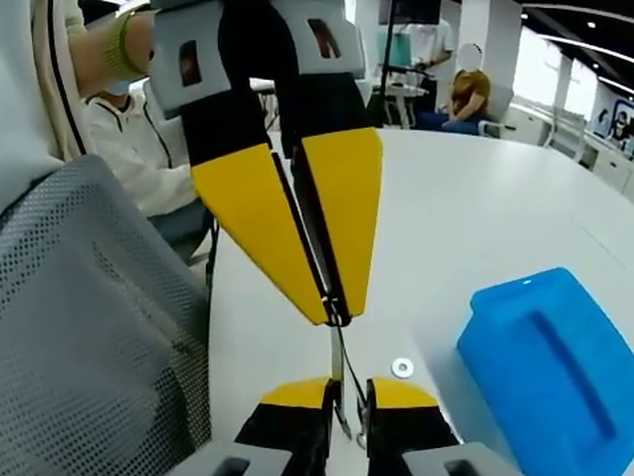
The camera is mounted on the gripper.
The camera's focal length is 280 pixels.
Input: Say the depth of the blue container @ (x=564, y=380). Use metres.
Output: Close to 0.136 m.
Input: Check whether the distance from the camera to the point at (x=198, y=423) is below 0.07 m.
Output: No.
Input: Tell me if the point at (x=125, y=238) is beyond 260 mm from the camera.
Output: No.
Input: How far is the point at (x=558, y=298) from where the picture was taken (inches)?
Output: It's roughly 6.8 in from the lens.
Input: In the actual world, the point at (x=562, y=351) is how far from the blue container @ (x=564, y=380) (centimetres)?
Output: Around 2.9 cm.
